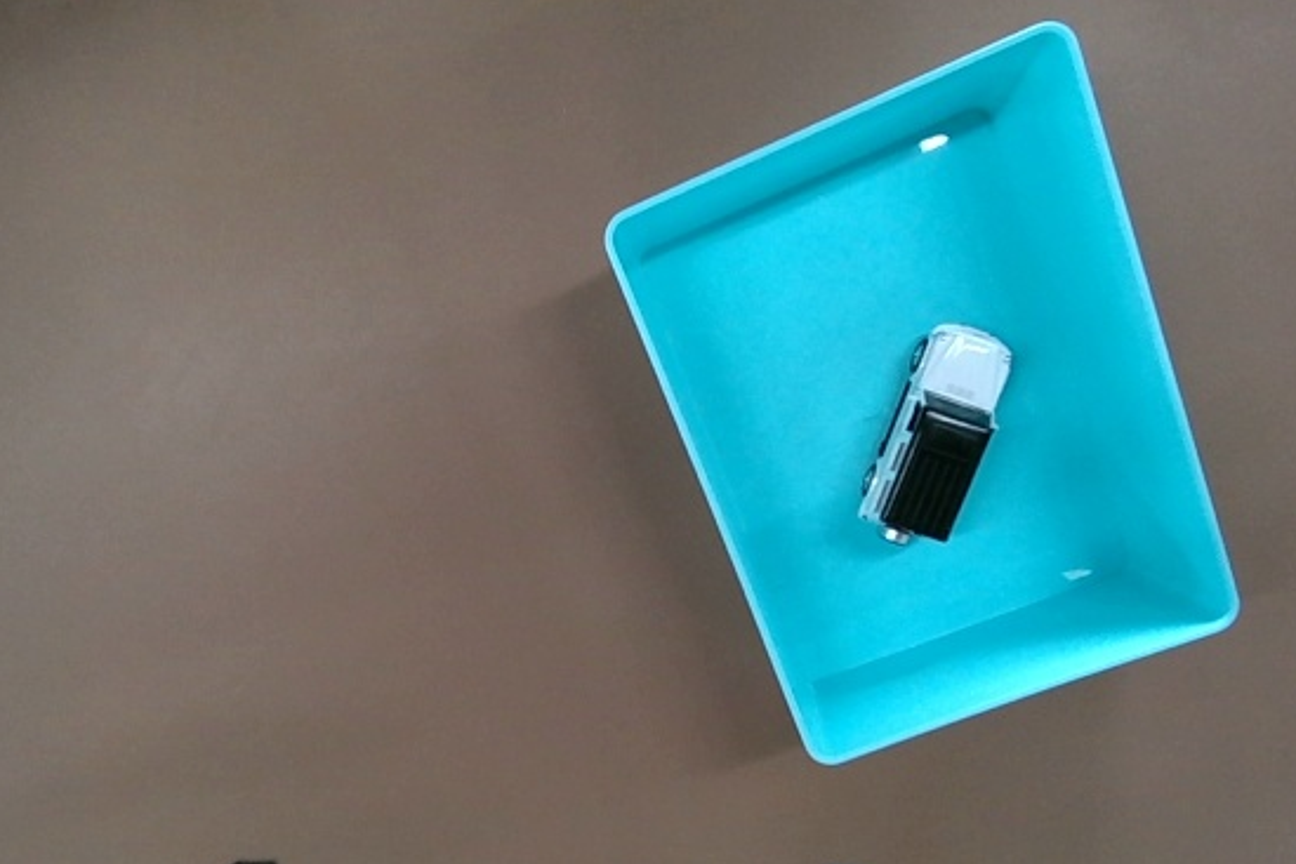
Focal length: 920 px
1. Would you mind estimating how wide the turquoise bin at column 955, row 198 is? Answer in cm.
about 26.3 cm
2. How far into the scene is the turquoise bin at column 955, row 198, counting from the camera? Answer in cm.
about 54.1 cm
